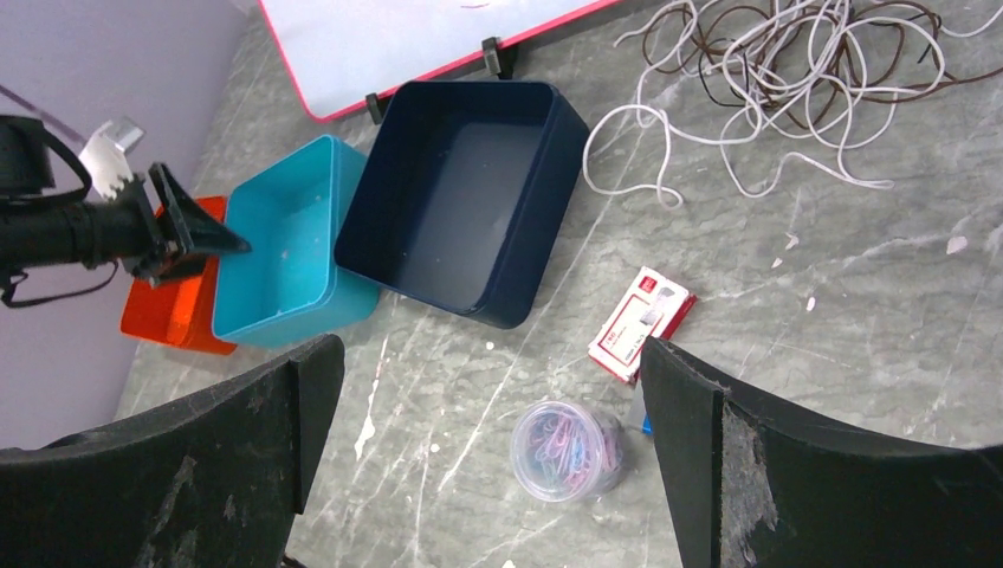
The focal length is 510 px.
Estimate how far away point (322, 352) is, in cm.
13.2
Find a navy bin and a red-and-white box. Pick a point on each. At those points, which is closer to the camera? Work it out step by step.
Navy bin: pixel (471, 170), depth ≈ 47.5 cm
Red-and-white box: pixel (657, 302), depth ≈ 33.4 cm
Depths: 33.4 < 47.5
Answer: red-and-white box
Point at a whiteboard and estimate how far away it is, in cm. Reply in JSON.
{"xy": [360, 46], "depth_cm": 52.1}
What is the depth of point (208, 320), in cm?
57.4
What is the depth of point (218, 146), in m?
0.778
